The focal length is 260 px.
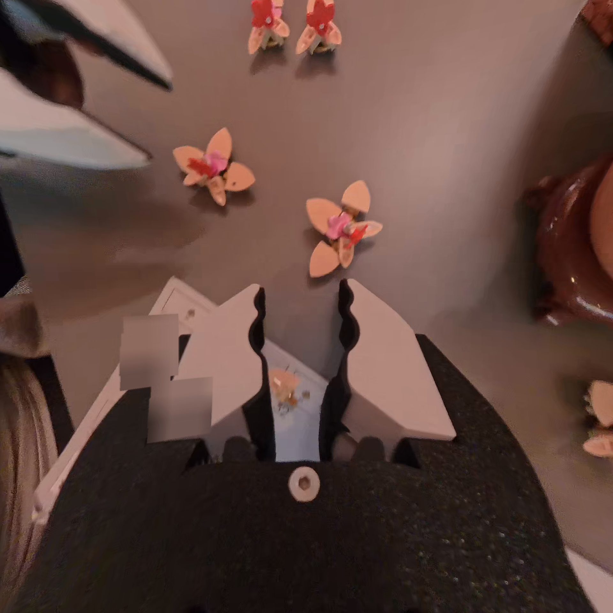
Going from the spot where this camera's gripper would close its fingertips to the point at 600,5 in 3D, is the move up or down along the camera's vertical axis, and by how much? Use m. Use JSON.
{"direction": "up", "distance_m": 0.139}

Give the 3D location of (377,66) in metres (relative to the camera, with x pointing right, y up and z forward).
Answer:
(0.043, 0.145, 0.155)

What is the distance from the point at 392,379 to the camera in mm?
75

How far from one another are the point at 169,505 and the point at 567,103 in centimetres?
23.4

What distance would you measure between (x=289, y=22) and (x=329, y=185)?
11.4 centimetres

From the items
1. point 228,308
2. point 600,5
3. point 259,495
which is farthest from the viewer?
point 600,5

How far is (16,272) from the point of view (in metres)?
0.235

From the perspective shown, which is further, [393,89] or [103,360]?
[103,360]

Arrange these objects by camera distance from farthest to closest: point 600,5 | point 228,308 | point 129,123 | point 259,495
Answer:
point 129,123 > point 600,5 > point 228,308 > point 259,495

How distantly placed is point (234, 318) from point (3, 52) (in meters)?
0.154

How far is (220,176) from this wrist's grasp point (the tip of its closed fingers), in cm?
9.1

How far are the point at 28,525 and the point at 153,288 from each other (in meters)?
0.195

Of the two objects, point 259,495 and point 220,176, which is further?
point 220,176

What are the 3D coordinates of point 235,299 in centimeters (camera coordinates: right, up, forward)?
(-3.0, 0.3, 11.0)

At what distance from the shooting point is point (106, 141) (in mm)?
100

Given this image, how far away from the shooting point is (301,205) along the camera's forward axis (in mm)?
158

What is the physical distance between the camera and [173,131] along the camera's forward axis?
0.579 feet

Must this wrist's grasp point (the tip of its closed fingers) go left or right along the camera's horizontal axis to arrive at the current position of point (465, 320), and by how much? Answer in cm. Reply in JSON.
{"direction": "right", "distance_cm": 8.6}

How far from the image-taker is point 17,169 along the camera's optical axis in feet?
0.651

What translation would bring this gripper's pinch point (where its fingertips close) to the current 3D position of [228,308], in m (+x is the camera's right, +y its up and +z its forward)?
(-0.030, -0.011, -0.038)

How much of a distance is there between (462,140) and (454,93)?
1.13 inches

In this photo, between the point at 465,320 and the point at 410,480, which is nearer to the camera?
the point at 410,480

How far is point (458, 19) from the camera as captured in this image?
14.8cm

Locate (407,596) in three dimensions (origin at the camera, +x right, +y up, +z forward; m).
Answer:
(0.015, -0.042, 0.038)

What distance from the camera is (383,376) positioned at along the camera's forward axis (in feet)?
0.250

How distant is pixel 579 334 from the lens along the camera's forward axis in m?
0.128

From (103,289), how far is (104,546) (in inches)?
7.11
